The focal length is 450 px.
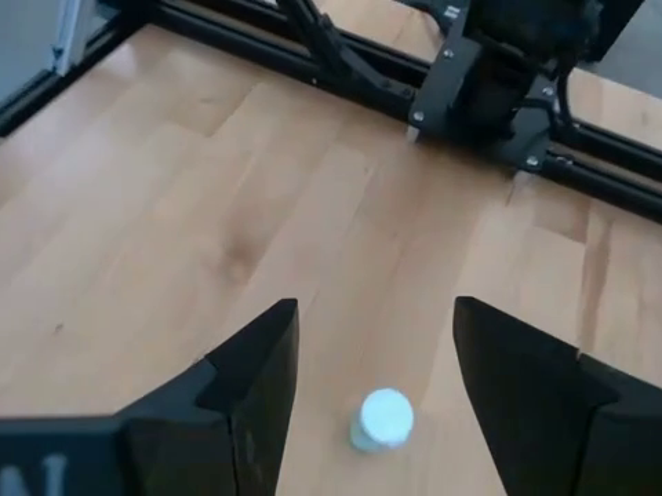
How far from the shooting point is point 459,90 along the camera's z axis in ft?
1.299

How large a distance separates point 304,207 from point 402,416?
188 millimetres

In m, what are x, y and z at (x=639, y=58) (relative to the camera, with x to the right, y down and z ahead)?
(1.539, -0.945, 2.157)

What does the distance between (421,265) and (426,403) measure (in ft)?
0.338

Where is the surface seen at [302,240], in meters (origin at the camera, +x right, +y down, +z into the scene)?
(-0.021, -0.006, 0.342)

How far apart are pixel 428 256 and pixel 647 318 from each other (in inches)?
7.03

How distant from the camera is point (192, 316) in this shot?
11.86 inches

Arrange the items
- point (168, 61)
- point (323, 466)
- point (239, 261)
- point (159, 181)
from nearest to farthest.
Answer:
point (323, 466), point (239, 261), point (159, 181), point (168, 61)

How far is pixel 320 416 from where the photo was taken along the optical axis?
0.909 ft

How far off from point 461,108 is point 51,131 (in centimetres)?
35.0

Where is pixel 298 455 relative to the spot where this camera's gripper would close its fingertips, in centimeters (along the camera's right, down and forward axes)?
(-3.1, 10.6, 15.5)

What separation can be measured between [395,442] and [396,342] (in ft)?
0.312

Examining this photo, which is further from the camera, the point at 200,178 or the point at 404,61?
the point at 404,61

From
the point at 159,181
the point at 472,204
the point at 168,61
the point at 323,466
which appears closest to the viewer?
the point at 323,466

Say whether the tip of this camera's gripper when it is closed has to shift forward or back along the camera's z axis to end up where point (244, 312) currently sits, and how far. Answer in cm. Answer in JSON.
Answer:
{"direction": "forward", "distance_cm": 19.8}

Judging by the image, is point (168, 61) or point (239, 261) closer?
point (239, 261)

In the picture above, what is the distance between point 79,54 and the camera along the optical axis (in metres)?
0.404

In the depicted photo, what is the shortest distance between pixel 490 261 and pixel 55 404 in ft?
1.030

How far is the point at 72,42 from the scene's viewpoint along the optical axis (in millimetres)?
393

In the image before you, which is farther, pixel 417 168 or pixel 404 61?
pixel 404 61

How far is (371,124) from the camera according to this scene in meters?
0.417

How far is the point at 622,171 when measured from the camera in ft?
1.384

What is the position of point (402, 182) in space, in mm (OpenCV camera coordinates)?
(62, -57, 385)

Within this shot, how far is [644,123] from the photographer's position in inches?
18.47

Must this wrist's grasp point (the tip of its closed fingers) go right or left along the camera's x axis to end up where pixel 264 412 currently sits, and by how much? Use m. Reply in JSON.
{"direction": "left", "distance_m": 0.023}

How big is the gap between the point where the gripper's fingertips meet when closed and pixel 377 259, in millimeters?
233

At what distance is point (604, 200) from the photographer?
15.74 inches
